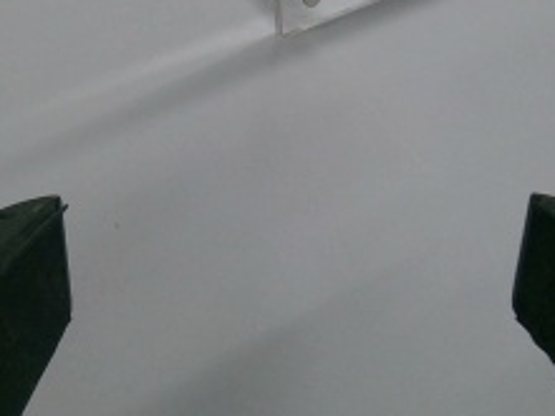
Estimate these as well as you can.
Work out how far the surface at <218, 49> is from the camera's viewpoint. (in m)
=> 0.224 m.
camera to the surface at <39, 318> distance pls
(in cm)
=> I'd say 8.2 cm.
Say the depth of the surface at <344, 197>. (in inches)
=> Around 7.0 in.
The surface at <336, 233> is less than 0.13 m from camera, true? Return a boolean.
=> False
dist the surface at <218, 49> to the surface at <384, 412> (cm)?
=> Just about 15.2 cm.
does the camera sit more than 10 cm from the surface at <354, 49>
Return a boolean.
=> True
